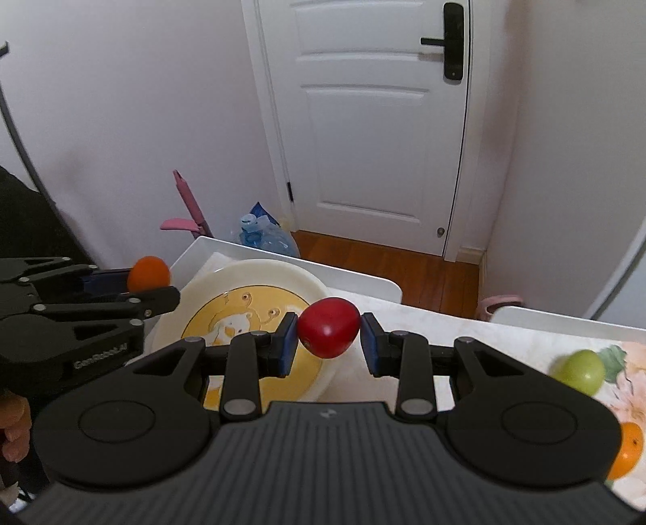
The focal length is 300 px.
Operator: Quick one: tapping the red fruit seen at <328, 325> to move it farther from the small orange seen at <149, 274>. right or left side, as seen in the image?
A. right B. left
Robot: B
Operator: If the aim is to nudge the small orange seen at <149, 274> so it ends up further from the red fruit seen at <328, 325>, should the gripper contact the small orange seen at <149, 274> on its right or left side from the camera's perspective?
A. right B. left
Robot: A
